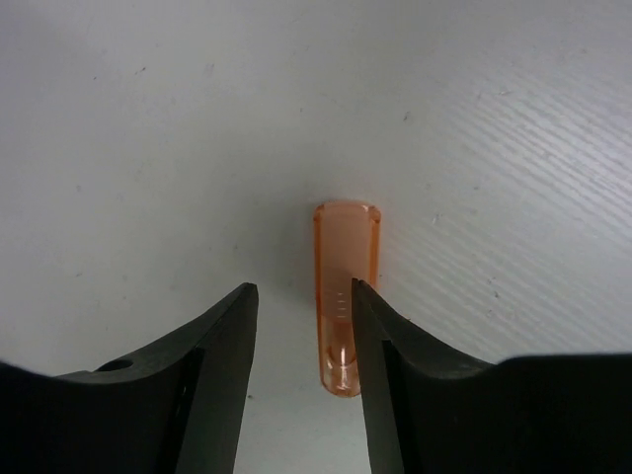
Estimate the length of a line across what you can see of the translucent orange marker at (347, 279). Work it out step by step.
Real size: about 8.4 cm
Endpoints: (347, 201), (347, 396)
Size in the image = 396 - 201 = 195 px
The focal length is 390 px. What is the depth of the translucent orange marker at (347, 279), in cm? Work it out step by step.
Depth = focal length * real size / size in the image = 390 * 8.4 / 195 = 16.8 cm
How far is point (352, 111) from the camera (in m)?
0.158
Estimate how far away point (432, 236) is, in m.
0.158
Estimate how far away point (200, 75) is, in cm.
17.1
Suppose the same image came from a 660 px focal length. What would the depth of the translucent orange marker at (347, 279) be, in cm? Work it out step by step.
Depth = focal length * real size / size in the image = 660 * 8.4 / 195 = 28.4 cm
